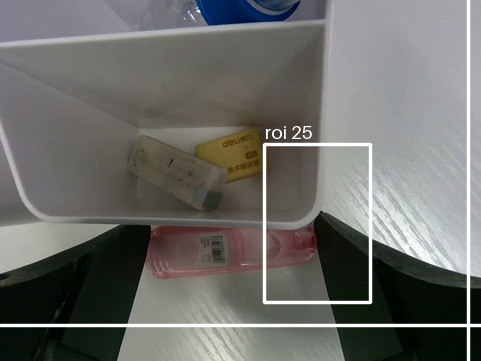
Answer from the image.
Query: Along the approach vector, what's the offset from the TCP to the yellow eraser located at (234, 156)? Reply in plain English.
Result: 0.019 meters along the approach axis.
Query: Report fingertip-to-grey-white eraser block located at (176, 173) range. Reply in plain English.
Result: Around 0.037 meters to the grey-white eraser block located at (176, 173).
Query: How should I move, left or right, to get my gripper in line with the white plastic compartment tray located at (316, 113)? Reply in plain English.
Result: From what I can see, right.
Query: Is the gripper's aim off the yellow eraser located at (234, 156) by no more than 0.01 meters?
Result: no
